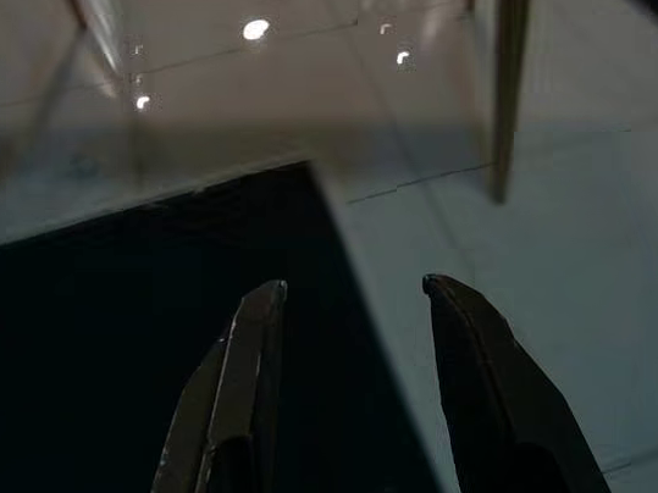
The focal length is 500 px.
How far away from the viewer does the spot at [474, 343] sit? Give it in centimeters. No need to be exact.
8
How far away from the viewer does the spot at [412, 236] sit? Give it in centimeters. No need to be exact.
89
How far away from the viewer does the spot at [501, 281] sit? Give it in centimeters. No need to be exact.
84
